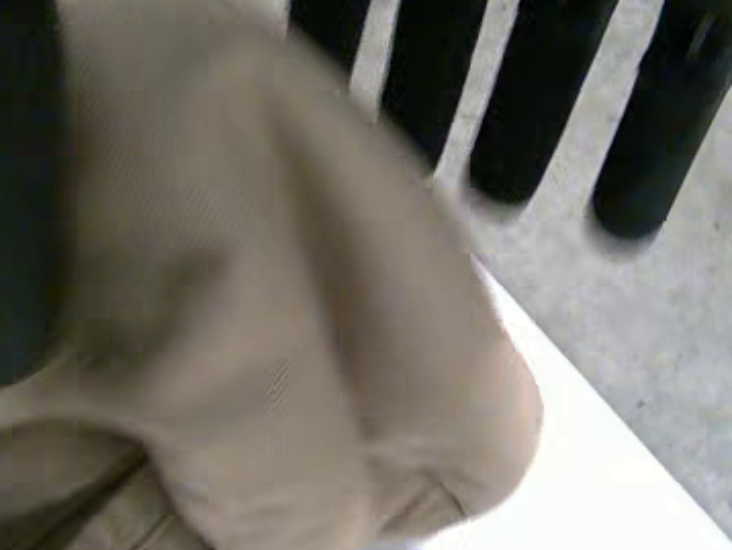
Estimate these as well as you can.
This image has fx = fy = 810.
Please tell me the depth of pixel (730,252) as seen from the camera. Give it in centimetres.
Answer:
Measured from the camera, pixel (730,252) is 54.9 centimetres away.
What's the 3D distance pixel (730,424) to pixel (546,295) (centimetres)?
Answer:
Between pixel (730,424) and pixel (546,295), the distance is 15.4 centimetres.
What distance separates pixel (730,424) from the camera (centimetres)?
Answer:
Pixel (730,424) has a depth from the camera of 56.6 centimetres.
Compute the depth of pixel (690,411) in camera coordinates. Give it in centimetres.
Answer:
Pixel (690,411) lies at roughly 57.6 centimetres from the camera.
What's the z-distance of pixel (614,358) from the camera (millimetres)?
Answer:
The camera is separated from pixel (614,358) by 592 millimetres.
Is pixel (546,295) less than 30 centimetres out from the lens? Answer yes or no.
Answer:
No
